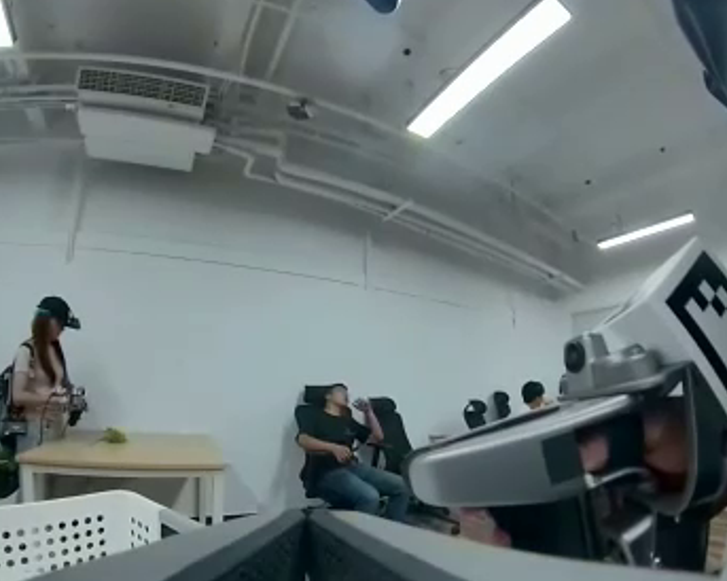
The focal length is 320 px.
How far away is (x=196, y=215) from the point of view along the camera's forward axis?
2.49 metres

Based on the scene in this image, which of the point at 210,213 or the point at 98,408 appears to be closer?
the point at 98,408

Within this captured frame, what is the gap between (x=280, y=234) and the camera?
112.41 inches

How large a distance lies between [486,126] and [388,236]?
1.52 m

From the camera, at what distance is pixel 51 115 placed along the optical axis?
1856 millimetres

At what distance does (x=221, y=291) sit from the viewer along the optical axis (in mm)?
2427

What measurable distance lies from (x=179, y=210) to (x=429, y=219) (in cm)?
232.4

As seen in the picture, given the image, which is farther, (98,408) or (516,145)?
(516,145)

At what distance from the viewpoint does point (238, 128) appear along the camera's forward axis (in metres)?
2.26

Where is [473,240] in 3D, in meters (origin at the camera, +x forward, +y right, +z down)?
(3.628, 1.217, -0.565)

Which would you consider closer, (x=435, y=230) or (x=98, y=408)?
(x=98, y=408)

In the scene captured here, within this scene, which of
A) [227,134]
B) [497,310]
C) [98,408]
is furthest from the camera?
[497,310]

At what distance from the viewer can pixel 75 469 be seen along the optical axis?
86.9 cm

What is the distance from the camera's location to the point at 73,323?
1414 millimetres

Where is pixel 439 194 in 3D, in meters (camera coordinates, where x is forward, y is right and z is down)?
(3.767, 0.880, -1.111)

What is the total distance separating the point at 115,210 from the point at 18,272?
0.91 metres

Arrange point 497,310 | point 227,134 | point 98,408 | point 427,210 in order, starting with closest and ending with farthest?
point 98,408 < point 227,134 < point 427,210 < point 497,310

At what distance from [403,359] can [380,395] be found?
46.0cm

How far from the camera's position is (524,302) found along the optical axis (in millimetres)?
4712

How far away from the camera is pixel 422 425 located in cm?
315.4

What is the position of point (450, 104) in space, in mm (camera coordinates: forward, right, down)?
(2005, 574, -1185)

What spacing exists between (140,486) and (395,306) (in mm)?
2803

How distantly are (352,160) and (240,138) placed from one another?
124.0 cm
